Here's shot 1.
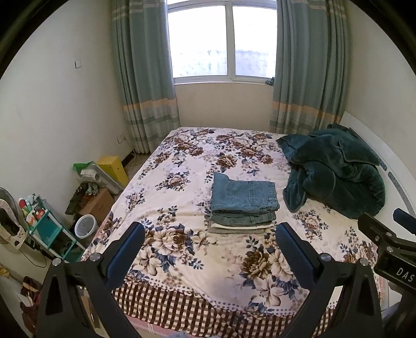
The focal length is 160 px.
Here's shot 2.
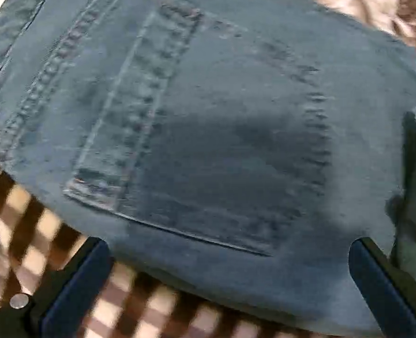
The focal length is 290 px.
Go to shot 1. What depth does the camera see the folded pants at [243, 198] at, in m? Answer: 0.70 m
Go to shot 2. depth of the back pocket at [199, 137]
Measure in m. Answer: 0.18 m
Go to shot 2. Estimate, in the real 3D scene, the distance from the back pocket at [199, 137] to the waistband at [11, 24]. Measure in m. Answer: 0.17 m
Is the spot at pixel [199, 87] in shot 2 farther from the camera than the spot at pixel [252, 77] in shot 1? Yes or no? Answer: No
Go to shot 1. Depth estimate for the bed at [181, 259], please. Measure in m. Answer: 0.64 m
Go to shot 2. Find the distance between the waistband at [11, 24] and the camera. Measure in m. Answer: 0.16 m
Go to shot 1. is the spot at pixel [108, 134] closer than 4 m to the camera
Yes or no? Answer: Yes
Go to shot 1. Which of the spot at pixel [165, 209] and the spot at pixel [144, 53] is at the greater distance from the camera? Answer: The spot at pixel [144, 53]
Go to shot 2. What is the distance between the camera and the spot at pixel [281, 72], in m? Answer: 0.19 m
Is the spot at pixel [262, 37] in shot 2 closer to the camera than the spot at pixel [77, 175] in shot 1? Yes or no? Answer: Yes
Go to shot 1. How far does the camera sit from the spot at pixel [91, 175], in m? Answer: 1.20 m
